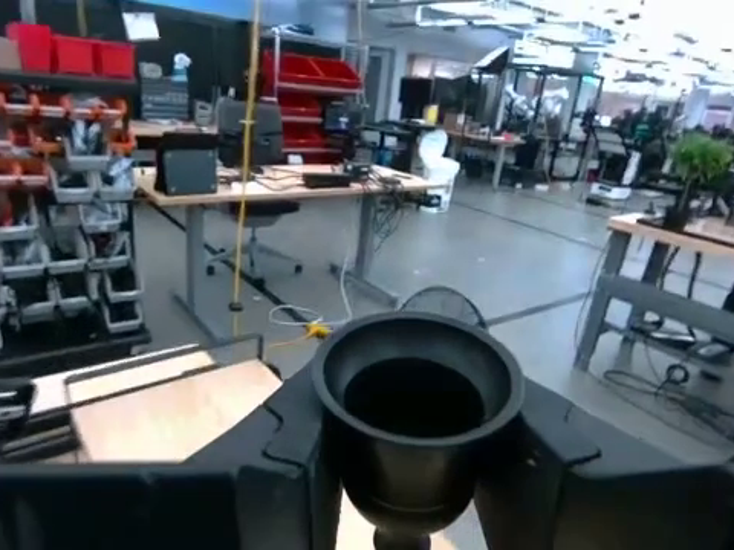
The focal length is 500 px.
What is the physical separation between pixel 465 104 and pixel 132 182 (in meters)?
4.139

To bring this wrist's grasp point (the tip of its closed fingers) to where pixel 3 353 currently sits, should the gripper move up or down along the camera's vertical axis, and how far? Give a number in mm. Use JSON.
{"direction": "down", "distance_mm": 292}

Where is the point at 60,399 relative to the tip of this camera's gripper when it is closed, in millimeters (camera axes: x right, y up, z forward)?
(-420, -149, 537)

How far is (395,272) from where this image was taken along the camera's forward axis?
3660mm

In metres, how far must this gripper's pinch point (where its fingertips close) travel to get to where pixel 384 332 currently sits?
0.015

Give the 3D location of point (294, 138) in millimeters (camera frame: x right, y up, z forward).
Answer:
(-648, 1213, 4383)

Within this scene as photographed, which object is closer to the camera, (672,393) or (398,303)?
(672,393)

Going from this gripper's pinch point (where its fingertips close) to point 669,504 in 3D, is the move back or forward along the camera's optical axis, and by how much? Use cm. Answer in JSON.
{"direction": "back", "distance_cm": 6.6}

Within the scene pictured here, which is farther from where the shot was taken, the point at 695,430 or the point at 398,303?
the point at 398,303

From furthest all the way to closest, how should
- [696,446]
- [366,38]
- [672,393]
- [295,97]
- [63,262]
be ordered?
[366,38] → [295,97] → [672,393] → [696,446] → [63,262]

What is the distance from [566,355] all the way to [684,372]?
600mm

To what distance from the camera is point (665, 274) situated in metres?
2.807

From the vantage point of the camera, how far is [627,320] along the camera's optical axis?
2.833 meters

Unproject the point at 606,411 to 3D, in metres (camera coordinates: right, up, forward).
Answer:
(1.113, -0.639, 2.334)

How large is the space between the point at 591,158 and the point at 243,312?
185.78 inches

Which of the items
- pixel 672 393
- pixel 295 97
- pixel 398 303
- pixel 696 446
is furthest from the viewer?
pixel 295 97

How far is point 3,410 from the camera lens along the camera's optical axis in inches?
16.74

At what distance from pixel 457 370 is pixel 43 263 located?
2.233 m

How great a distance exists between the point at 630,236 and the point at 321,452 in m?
2.710

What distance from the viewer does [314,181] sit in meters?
2.681

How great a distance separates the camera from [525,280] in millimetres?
3789

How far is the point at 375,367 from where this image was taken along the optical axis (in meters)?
0.096

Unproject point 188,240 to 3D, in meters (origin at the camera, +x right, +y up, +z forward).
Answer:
(-0.977, 0.188, 2.674)

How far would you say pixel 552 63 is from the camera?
18.220 feet

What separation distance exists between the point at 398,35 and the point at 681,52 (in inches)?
113.56

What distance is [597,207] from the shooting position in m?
6.242

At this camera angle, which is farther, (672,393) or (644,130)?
(644,130)
